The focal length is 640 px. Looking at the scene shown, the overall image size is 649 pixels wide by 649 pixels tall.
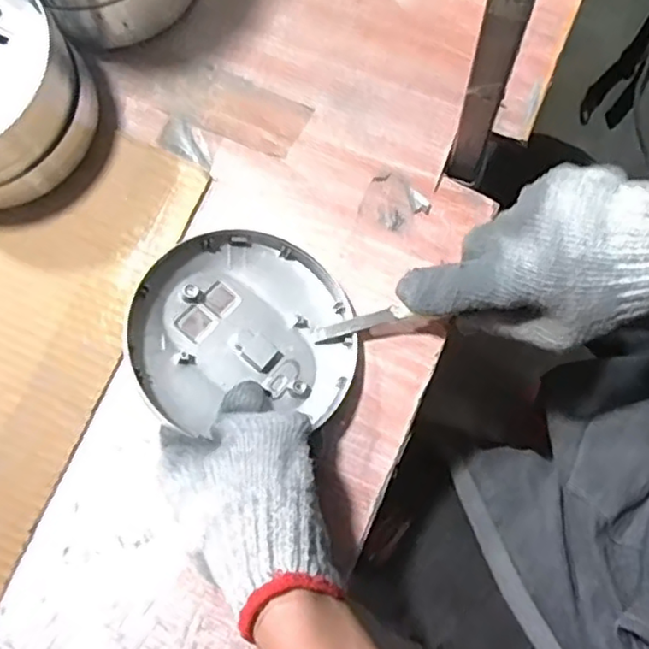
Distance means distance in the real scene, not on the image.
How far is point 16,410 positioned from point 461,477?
12.99 inches

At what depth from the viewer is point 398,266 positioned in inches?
16.81

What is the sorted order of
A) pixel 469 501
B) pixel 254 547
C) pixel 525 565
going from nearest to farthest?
1. pixel 254 547
2. pixel 525 565
3. pixel 469 501

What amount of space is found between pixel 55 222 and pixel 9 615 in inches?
9.82

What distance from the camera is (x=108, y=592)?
40.9cm

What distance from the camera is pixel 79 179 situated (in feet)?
1.493

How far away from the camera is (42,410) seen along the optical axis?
42.7 centimetres

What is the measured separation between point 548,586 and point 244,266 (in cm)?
29.9

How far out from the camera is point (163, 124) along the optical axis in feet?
1.511

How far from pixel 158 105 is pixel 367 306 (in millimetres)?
212

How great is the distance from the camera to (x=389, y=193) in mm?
436

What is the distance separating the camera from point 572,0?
1.473 ft

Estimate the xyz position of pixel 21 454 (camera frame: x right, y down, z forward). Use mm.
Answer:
(-190, 81, 424)

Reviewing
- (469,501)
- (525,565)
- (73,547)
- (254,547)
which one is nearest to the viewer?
(254,547)

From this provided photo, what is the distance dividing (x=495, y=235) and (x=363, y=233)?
0.355ft

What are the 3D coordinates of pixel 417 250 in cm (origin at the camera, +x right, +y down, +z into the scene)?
(6.4, -5.0, 42.7)

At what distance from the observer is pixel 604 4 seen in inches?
40.84

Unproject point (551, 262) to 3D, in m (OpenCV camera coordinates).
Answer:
(0.118, -0.033, 0.324)

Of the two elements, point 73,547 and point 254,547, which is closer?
point 254,547

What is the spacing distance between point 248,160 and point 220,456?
216 millimetres

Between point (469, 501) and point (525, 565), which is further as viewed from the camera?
point (469, 501)

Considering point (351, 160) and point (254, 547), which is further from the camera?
point (351, 160)

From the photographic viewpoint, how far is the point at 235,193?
44.9 cm
